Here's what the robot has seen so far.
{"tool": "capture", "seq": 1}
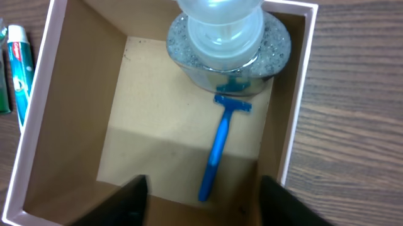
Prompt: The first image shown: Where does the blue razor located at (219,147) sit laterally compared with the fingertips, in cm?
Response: Right 2.0 centimeters.

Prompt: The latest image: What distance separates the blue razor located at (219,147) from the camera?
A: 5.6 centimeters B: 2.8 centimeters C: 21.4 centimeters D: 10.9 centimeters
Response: C: 21.4 centimeters

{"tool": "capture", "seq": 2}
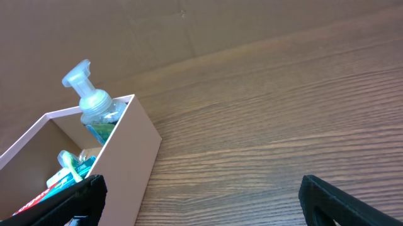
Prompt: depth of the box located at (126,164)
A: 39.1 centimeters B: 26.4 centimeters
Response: B: 26.4 centimeters

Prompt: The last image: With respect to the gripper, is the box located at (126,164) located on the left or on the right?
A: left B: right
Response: A: left

